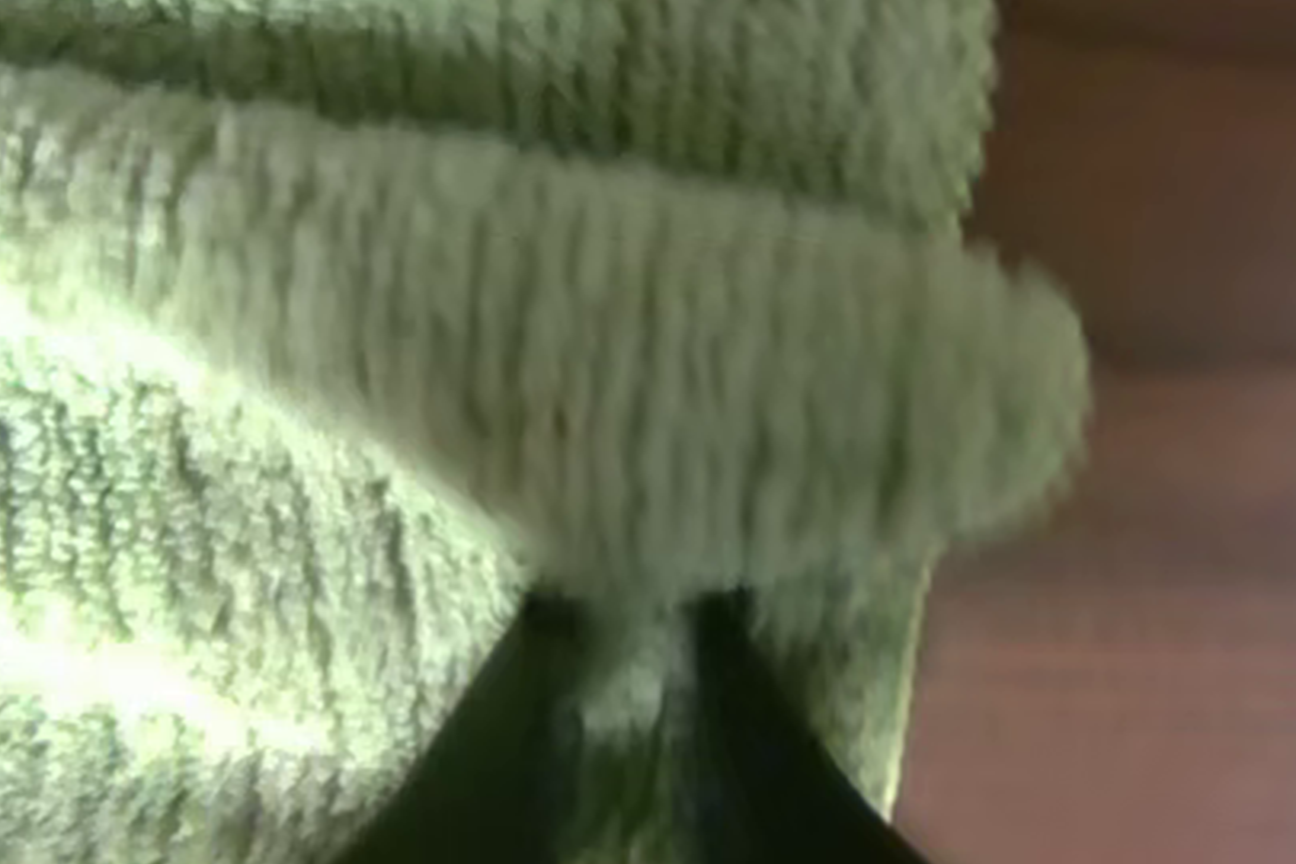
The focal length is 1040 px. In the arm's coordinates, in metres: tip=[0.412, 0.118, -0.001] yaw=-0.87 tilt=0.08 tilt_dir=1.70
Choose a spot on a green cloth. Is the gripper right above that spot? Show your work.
Green cloth: at (289, 120)
Where the gripper would land: (609, 674)
Gap right in the picture ~ -0.025 m
Gap up in the picture ~ 0.049 m
Picture right, in the arm's axes = (cos(yaw), sin(yaw)) = (cos(-0.87), sin(-0.87)) = (0.645, -0.764)
Picture up, in the arm's axes = (-sin(yaw), cos(yaw)) = (0.764, 0.645)
Move = gap right * picture right + gap up * picture up = -0.025 * (0.645, -0.764) + 0.049 * (0.764, 0.645) = (0.021, 0.051) m
New position = tip + move = (0.412, 0.118) + (0.021, 0.051) = (0.433, 0.169) m
Length of the move = sqrt(0.021**2 + 0.051**2) = 0.055 m
Lined up (within 0.02 m)? 0.055 >= 0.02, so no
